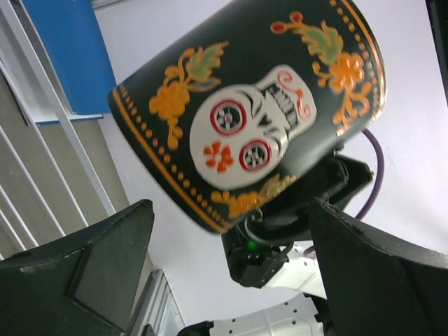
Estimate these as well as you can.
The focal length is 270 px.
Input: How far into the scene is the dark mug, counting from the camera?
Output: 11.2 centimeters
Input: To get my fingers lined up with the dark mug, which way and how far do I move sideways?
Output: 0.4 centimeters right
